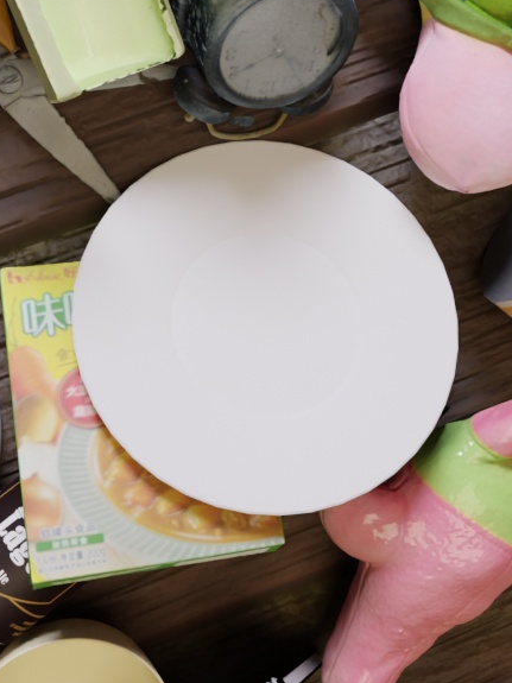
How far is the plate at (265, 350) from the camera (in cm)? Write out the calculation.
Endpoints: (73, 329), (459, 329)
Real span: about 20.8 cm
Apparent span = 459 - 73 = 386 px
Focal length: about 1090 px
Depth = focal length * real span / apparent span = 1090 * 20.8 / 386 = 58.7 cm
